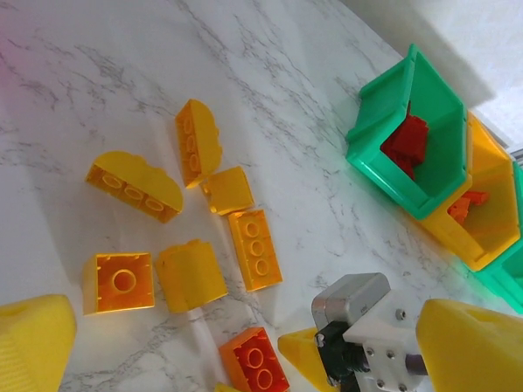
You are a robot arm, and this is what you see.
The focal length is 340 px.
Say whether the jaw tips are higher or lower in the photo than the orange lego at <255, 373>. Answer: Higher
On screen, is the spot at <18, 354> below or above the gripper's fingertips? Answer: Below
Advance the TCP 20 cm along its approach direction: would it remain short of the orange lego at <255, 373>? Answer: No
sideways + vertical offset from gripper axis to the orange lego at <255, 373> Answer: 0.7 cm to the right; 14.7 cm down
